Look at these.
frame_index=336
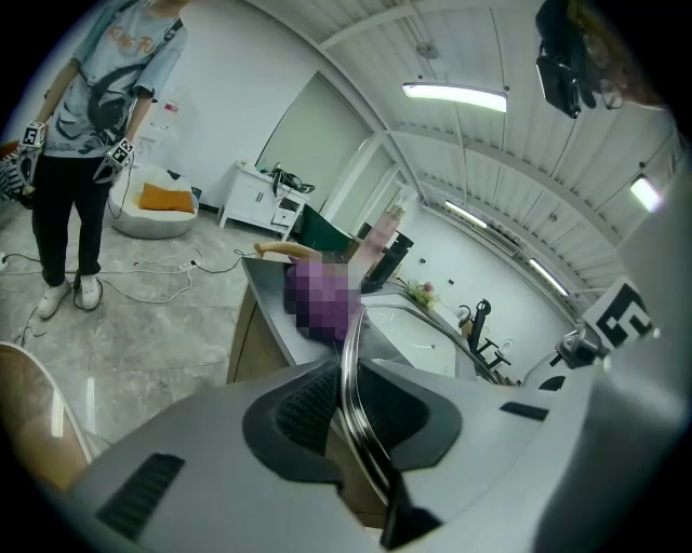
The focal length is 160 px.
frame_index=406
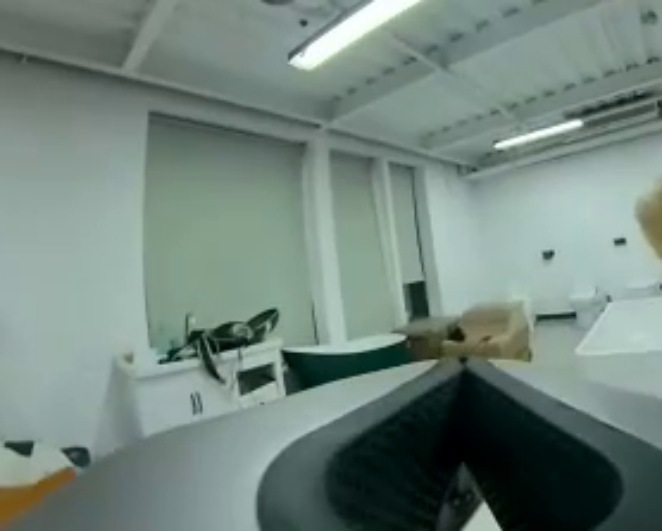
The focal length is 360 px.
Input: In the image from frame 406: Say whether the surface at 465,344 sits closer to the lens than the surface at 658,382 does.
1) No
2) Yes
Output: 1
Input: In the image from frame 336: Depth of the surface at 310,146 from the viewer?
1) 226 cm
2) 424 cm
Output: 1
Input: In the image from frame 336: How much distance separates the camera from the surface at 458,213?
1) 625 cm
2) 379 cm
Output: 2
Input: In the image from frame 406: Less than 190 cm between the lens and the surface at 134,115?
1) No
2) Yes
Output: 1
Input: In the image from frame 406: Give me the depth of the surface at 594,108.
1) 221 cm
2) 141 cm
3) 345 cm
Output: 3
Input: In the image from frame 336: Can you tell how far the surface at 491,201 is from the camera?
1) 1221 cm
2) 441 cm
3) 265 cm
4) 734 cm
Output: 3
